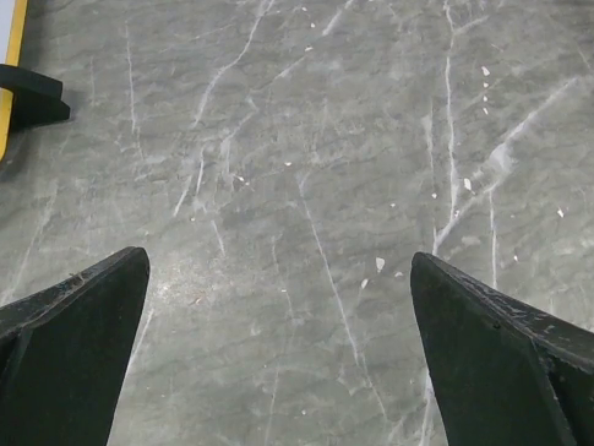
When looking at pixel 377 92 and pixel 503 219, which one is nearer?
pixel 503 219

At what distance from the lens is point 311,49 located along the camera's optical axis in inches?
11.53

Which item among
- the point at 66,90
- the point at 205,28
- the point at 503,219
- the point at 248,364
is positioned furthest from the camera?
the point at 205,28

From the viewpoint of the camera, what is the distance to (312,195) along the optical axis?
0.251m

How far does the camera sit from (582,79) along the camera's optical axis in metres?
0.290

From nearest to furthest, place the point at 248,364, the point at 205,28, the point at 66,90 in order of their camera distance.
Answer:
1. the point at 248,364
2. the point at 66,90
3. the point at 205,28

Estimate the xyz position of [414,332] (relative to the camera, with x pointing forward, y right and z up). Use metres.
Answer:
(0.223, 0.054, -0.050)

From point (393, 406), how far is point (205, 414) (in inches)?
3.17

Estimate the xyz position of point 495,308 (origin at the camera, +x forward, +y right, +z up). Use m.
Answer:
(0.106, 0.043, -0.019)

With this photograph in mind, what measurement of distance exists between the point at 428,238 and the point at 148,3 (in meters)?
0.232

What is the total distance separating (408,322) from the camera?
0.224 m

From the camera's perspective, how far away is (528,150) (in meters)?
0.267

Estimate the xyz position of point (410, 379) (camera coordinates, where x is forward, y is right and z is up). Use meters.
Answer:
(0.214, 0.050, -0.068)

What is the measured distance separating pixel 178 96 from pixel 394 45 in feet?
0.450

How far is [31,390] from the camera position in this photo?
3.32 inches

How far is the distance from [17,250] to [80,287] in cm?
15.2

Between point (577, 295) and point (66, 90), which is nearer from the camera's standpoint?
point (577, 295)

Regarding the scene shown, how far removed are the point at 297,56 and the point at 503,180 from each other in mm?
140

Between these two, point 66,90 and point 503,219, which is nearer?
point 503,219

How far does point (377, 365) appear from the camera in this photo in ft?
0.709

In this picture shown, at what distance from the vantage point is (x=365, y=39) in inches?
11.71

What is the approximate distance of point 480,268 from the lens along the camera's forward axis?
23.6cm

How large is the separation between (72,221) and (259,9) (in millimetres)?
178
